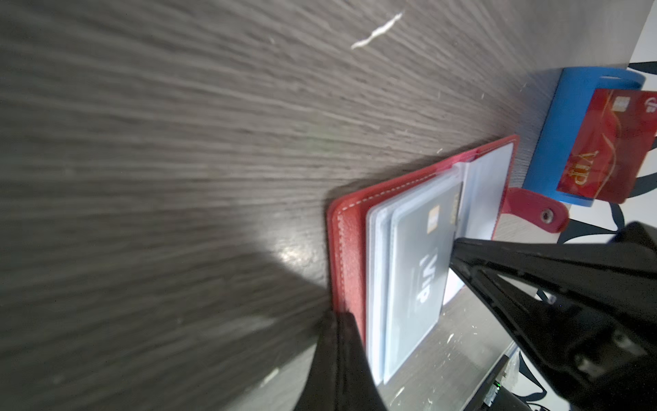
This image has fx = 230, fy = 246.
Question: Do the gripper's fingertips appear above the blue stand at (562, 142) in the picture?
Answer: No.

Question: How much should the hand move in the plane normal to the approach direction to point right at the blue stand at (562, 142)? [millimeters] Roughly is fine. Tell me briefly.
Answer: Go 198 millimetres to the right and 40 millimetres up.

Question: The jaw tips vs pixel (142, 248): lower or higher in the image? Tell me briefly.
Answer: In the image, the jaw tips appear lower than pixel (142, 248).

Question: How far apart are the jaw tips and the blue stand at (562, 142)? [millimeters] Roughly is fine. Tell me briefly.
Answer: That's about 242 millimetres.

